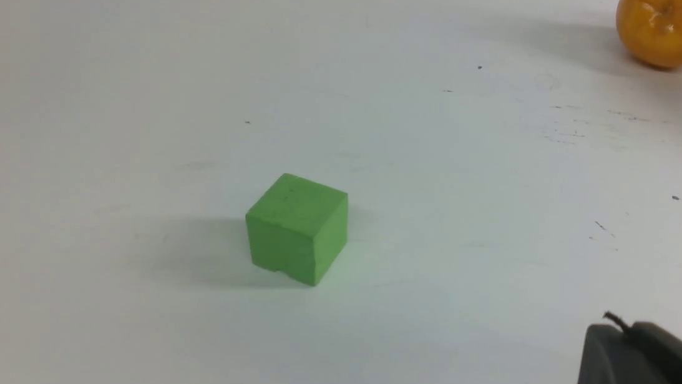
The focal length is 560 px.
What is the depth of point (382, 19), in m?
0.49
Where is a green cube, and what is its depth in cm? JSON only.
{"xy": [297, 213], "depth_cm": 25.9}
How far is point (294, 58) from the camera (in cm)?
43.3
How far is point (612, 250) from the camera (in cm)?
31.1
